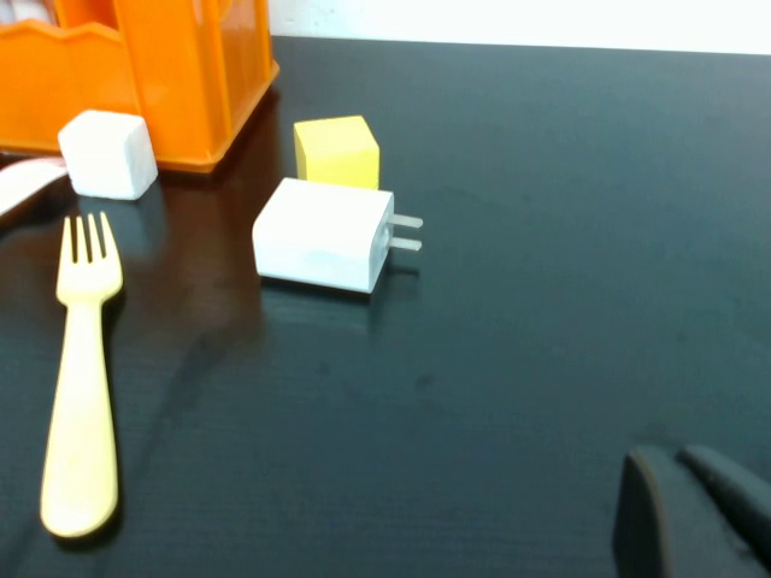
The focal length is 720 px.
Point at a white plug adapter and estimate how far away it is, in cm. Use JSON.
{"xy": [319, 234], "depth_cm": 33.3}
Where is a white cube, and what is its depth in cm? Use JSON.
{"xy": [105, 145], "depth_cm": 39.3}
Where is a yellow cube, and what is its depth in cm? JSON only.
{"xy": [335, 149], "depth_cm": 37.9}
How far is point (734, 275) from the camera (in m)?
0.37
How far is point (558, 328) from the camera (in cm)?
32.9
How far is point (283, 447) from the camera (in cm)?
27.2
